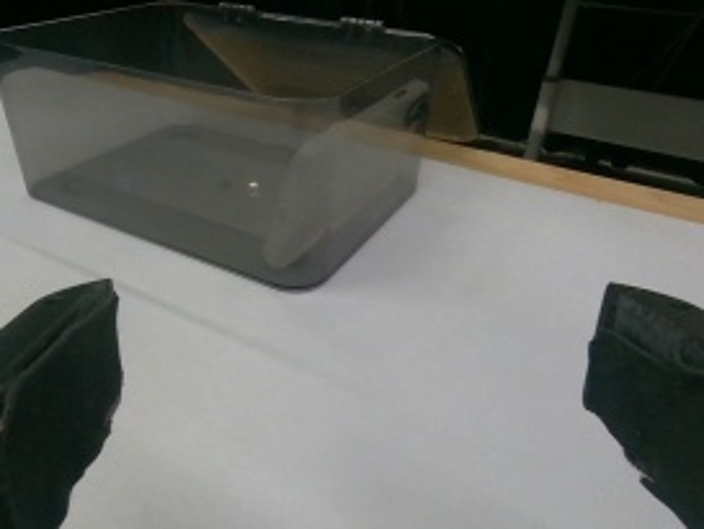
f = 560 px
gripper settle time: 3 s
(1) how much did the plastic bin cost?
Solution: Can't tell from a photo.
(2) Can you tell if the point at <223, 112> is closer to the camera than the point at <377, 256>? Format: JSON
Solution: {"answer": true}
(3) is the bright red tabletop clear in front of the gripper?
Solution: The tabletop is white, not red, and it's clear between the gripper fingers.
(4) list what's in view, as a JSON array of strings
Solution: ["transparent grey plastic bin", "white tabletop", "wooden table edge", "two dark gripper fingers", "grey metal frame in the background"]
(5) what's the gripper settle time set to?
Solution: 3 s
